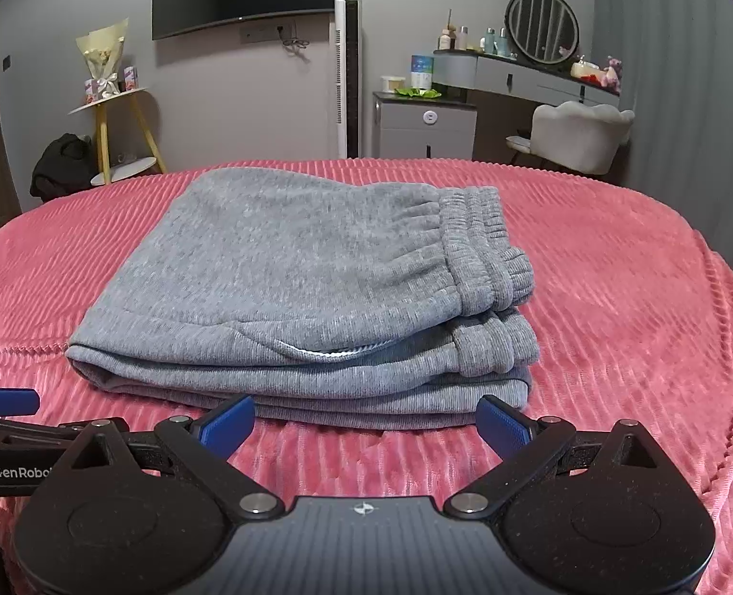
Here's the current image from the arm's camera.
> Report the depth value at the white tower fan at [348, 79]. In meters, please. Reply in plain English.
Roughly 1.48 m.
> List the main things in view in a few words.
Folded grey garment, pink cover, gripper, side table, bouquet, cabinet, mirror, chair, curtain.
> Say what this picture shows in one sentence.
A robot gripper with open jaws faces a folded grey garment lying on a pink ribbed cover in a furnished room.
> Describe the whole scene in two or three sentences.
A neatly folded grey garment with gathered elastic edges rests on a pink ribbed cover, with a black gripper with blue pads in front of it. Behind it are a small side table with yellow legs holding a wrapped bouquet, a wall-mounted screen and a drawer cabinet. On the right, a dressing table with a round mirror and bottles stands beside a pale chair and a grey curtain.
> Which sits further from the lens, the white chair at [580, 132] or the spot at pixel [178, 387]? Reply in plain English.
The white chair at [580, 132], it's more distant.
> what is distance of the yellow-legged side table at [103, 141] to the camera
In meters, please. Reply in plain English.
1.34 m from the camera.
